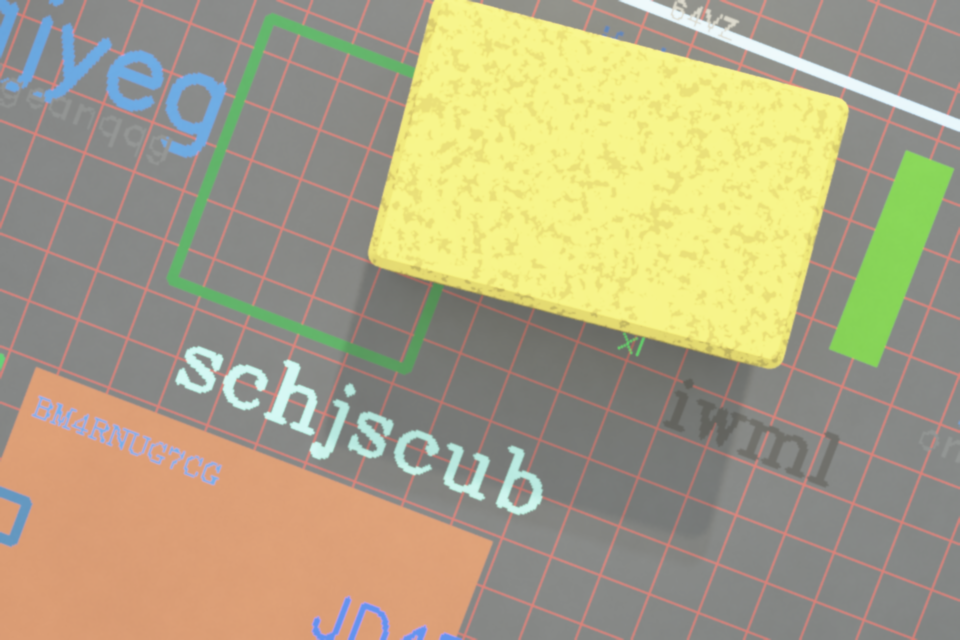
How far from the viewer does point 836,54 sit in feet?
0.834

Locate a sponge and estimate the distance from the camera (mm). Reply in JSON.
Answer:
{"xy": [607, 182], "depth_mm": 221}

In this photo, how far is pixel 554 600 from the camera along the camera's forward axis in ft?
0.840

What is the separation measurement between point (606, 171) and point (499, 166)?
0.070 ft

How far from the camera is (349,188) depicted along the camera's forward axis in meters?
0.255

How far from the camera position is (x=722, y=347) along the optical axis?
0.222 m

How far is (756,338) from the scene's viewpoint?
0.222m

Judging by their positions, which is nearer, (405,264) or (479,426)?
(405,264)

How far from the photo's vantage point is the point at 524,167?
221 millimetres

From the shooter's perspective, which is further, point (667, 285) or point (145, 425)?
point (145, 425)

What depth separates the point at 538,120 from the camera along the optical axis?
0.221 metres

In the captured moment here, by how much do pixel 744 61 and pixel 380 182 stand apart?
0.288ft

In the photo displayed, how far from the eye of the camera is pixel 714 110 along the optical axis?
221mm

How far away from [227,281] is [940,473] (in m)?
0.170

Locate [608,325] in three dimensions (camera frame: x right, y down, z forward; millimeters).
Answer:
(26, 1, 223)

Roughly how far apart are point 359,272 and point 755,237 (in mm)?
89

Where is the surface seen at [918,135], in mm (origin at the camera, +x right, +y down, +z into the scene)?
(100, -42, 255)
